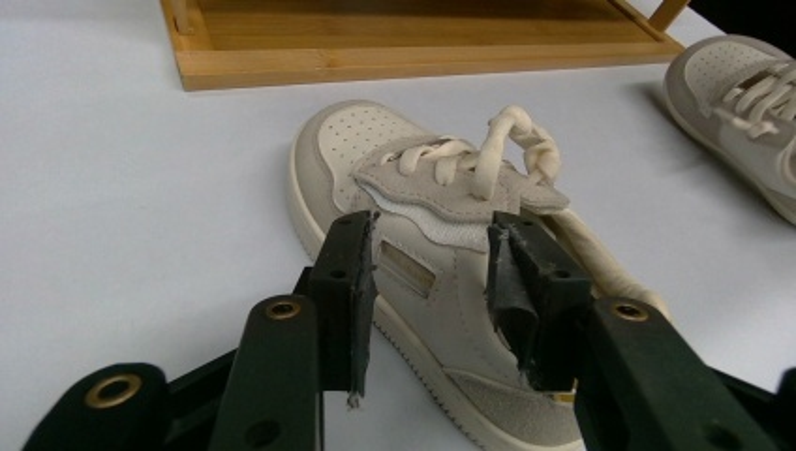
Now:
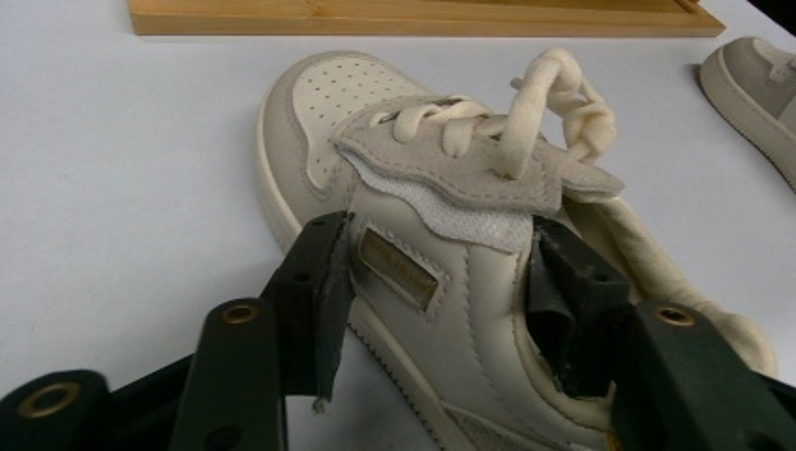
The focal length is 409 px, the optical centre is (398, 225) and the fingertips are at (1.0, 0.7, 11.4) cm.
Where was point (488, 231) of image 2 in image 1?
[469, 238]
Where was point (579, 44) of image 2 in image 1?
[557, 75]
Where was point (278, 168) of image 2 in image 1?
[309, 196]
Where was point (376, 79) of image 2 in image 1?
[382, 123]
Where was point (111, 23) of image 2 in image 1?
[165, 83]
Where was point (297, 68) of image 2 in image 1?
[319, 117]
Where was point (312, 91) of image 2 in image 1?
[333, 135]
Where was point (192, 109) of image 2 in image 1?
[234, 150]
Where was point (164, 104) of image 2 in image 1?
[211, 147]
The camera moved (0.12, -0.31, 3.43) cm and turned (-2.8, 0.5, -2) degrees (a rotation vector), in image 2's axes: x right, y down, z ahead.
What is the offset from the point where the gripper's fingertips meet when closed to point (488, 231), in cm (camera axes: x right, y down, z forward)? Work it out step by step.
Same point in image 1: (469, 238)
Lens distortion: small
Corrected for the turn = (469, 238) rotated by (2.8, -0.5, 2) degrees = (465, 220)
Disparity in x = 465 - 488 = -23 px
Pixels from centre = 465 - 398 = 67 px
Depth = (focal length * move right - pixels from centre * move ahead) / disparity = (409 * 0.12 - 67 * 3.43) / (-23) = (49.08 - 229.81) / (-23) = -180.73 / (-23) = 7.9 cm
Right of the camera = (x - centre x) * depth / focal length = (488 - 398) * 7.9 / 409 = 1.7 cm
Down from the camera = (y - centre y) * depth / focal length = (231 - 225) * 7.9 / 409 = 0.1 cm
From the fingertips = (right, down, depth) - fingertips = (1.7, 0.1, 7.9) - (1.0, 0.7, 11.4) = (0.7, -0.6, -3.5) cm
Would the fingertips close on that exact spot? maybe
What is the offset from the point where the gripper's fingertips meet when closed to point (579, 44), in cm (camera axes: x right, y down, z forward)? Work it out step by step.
Same point in image 1: (557, 75)
Lens distortion: small
Corrected for the turn = (557, 75) rotated by (2.8, -0.5, 2) degrees = (561, 58)
Disparity in x = 561 - 579 = -18 px
Pixels from centre = 561 - 398 = 163 px
Depth = (focal length * move right - pixels from centre * move ahead) / disparity = (409 * 0.12 - 163 * 3.43) / (-18) = (49.08 - 559.09) / (-18) = -510.01 / (-18) = 28.3 cm
Right of the camera ~ 12.6 cm
Down from the camera ~ -12.7 cm
From the fingertips = (right, down, depth) - fingertips = (12.6, -12.7, 28.3) - (1.0, 0.7, 11.4) = (11.6, -13.4, 16.9) cm
Would the fingertips close on that exact spot? no
